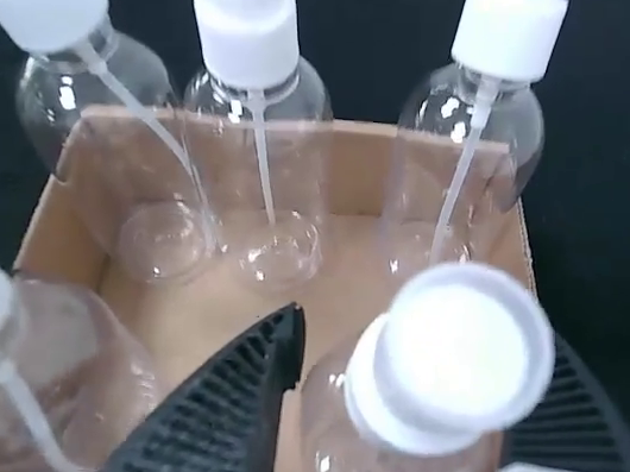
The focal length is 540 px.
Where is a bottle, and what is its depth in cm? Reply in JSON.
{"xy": [258, 102], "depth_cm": 13.2}
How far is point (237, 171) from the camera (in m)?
0.154
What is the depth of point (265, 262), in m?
0.199
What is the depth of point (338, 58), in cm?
27.6
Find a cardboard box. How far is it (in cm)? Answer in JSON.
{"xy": [184, 322], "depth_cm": 20.1}
